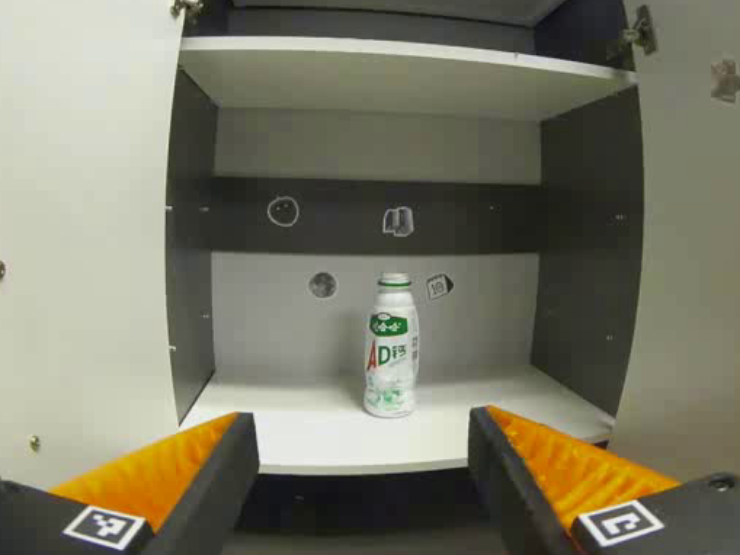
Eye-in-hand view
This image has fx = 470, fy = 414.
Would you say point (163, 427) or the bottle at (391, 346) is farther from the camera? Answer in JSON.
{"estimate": "bottle at (391, 346)"}
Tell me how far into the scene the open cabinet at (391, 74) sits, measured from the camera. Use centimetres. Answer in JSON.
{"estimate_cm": 45.6}
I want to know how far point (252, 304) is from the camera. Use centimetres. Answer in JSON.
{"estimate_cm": 67.4}
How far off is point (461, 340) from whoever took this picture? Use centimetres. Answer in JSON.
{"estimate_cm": 71.6}
